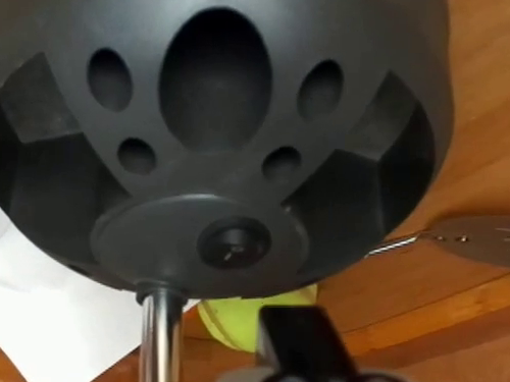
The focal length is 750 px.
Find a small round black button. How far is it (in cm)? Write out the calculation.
Location: (234, 242)
Edges: (199, 252), (269, 236)
Size in pixels = √((269 − 199)² + (252 − 236)²) = 72 px
Real size ≈ 2.2 cm
Distance from the camera = focal length × real size ÷ size in pixels = 750 × 2.2 ÷ 72 = 22.9 cm
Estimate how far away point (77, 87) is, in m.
0.203
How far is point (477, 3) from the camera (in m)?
0.255
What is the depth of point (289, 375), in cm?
13.0
